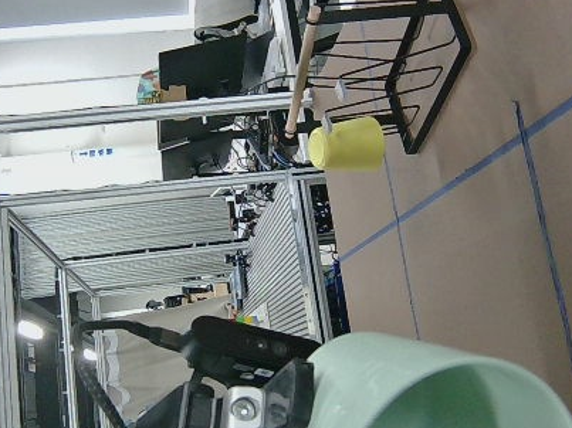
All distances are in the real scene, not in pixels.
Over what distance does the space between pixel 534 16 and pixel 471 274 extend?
0.32 m

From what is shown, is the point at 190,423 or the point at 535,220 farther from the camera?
the point at 535,220

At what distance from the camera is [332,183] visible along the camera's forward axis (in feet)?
4.78

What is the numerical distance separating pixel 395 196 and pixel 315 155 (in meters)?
0.23

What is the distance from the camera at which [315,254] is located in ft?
7.01

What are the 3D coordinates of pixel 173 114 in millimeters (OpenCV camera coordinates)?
(-249, -223, 1449)

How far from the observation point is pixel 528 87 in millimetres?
680

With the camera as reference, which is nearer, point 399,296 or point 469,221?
point 469,221

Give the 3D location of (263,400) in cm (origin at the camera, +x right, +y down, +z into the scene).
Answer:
(-0.8, 6.8, 23.6)

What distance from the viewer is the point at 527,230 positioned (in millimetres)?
707

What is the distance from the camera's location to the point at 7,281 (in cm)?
192.1

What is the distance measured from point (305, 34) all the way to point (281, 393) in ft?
2.10

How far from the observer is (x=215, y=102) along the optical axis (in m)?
1.47

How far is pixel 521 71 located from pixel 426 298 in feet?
1.35

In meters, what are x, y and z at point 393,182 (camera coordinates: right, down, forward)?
(0.173, -0.051, 1.078)

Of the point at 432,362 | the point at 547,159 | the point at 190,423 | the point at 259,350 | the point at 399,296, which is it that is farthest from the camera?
the point at 399,296

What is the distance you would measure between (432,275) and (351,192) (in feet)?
1.25

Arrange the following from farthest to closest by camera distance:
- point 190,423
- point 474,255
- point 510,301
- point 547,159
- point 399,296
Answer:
point 399,296 > point 474,255 > point 510,301 > point 547,159 > point 190,423

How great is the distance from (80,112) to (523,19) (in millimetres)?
1016

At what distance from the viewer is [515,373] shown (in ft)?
0.68

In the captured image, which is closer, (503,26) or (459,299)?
(503,26)

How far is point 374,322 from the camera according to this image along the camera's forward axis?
126.2 centimetres

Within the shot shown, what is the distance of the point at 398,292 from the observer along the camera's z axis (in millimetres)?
1120
